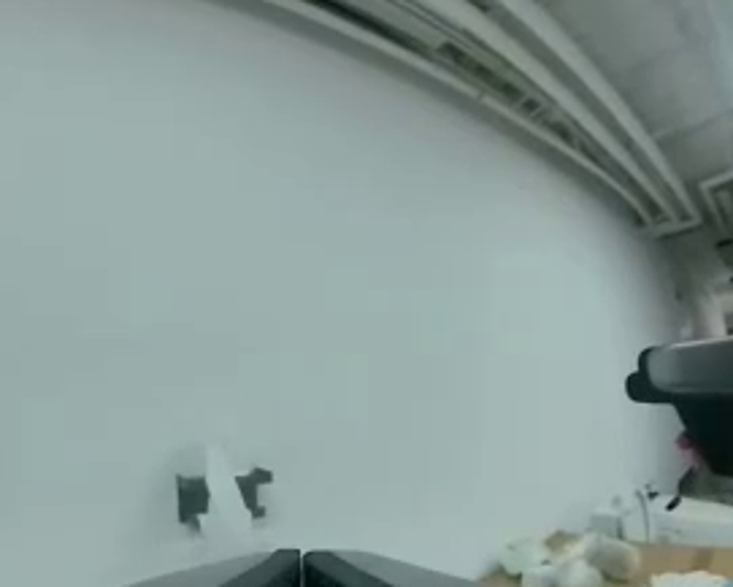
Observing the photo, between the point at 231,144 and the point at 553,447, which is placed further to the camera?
the point at 553,447

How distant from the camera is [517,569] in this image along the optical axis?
3.652 feet

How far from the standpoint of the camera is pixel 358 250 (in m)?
1.17

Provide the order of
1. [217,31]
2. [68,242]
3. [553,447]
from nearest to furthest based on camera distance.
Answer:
[68,242] < [217,31] < [553,447]

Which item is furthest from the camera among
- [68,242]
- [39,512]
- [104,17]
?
[104,17]

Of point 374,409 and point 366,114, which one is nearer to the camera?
point 374,409

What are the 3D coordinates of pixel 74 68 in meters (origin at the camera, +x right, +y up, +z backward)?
(-0.662, 0.567, -0.774)

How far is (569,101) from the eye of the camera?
73.39 inches

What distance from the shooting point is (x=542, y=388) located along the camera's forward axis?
1641mm

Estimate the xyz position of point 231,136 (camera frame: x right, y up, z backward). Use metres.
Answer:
(-0.338, 0.418, -1.006)

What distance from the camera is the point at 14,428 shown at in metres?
0.52

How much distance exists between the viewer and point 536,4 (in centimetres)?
142.5

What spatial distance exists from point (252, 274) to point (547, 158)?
216.8 centimetres

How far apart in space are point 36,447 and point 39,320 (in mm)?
236

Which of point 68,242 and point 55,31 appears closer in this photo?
point 68,242

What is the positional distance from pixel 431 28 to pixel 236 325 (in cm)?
143.2

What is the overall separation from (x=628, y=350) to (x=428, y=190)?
199.2cm

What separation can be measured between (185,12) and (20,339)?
1047mm

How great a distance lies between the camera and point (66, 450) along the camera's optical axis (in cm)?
56.1

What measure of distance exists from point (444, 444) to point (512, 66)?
1633 millimetres

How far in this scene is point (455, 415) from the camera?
1.25 metres

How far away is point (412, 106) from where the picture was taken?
1.60 meters

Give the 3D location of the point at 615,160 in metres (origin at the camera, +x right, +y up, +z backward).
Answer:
(1.646, 0.891, -2.567)
